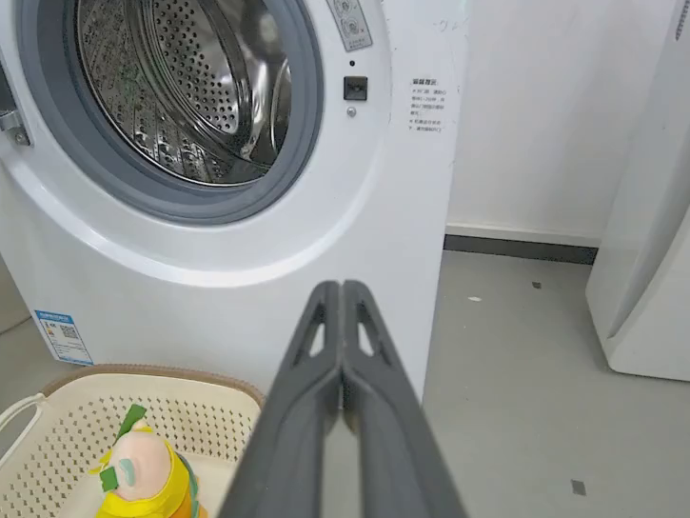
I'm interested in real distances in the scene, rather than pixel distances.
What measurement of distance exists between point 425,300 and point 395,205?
125 millimetres

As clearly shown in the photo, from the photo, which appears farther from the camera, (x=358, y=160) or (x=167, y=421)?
(x=167, y=421)

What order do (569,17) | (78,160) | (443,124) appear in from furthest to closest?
(569,17)
(78,160)
(443,124)

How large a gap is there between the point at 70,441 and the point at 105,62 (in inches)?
19.40

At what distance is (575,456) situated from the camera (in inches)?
25.47

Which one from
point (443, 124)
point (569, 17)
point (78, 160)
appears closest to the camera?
point (443, 124)

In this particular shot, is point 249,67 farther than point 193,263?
Yes

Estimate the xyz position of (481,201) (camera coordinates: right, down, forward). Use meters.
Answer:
(0.285, -0.122, 0.994)

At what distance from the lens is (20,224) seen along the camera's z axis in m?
0.602

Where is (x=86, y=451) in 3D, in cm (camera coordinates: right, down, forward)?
(-34.4, 25.6, 59.9)

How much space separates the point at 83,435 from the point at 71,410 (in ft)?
0.139

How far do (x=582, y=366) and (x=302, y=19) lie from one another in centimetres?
69.3

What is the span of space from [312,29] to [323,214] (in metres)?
0.185

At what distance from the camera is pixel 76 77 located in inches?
21.48

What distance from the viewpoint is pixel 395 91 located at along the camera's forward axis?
1.361 ft

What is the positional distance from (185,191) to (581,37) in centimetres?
70.1

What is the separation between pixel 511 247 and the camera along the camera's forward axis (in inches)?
40.67

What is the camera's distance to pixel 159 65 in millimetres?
736

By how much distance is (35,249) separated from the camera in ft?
2.041

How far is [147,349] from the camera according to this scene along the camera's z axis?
0.687 m

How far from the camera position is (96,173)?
55.7cm

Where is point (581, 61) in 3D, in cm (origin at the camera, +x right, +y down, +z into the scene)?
(40.8, -34.2, 81.8)

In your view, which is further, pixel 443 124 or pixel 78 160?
pixel 78 160
